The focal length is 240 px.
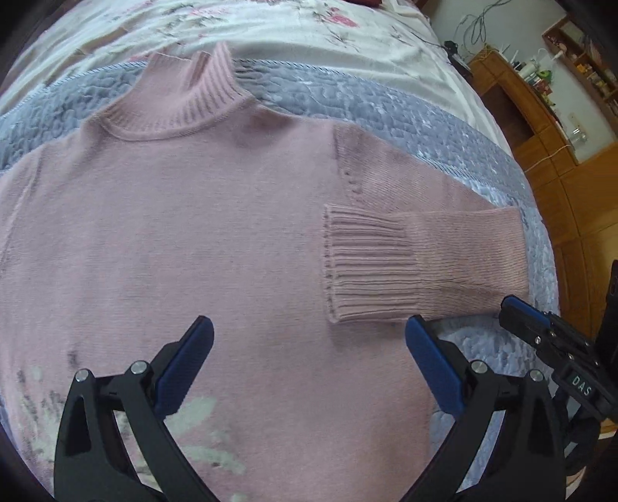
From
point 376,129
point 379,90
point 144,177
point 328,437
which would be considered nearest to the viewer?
point 328,437

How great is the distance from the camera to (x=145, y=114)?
0.560 ft

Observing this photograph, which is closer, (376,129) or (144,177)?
(144,177)

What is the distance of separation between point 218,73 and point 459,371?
28.3cm

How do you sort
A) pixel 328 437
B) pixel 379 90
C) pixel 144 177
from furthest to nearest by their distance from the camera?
pixel 379 90 > pixel 144 177 > pixel 328 437

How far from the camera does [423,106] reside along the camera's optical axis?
30.7cm

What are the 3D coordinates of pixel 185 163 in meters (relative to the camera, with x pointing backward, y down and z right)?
(-0.173, -0.077, -0.107)

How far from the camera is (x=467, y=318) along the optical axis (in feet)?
0.654

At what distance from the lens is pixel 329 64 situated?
0.278 metres

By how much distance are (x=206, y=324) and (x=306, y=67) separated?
0.340 metres

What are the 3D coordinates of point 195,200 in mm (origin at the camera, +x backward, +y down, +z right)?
(-166, -42, -89)

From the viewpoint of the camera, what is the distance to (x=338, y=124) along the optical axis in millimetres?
215

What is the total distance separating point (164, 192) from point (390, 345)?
216 mm

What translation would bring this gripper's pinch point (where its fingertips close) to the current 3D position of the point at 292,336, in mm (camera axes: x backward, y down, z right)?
(-26, 22, -12)

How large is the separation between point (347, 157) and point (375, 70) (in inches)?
9.82

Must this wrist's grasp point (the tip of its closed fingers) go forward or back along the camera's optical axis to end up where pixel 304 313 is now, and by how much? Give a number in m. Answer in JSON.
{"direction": "forward", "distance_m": 0.032}

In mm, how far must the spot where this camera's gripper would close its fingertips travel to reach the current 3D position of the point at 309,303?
35

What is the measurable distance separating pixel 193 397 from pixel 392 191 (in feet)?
0.795

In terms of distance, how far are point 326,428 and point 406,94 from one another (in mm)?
448

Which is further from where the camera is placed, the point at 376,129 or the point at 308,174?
the point at 376,129

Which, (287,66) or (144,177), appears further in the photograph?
(287,66)

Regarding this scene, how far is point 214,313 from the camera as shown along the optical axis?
0.479ft

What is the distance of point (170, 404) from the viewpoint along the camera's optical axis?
0.199 ft

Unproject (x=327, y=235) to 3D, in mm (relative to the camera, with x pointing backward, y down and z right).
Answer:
(-183, -14, 13)

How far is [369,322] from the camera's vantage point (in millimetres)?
171

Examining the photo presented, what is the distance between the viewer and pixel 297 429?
0.434ft

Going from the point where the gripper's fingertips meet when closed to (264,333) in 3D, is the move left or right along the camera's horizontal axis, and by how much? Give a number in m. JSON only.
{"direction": "left", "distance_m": 0.031}
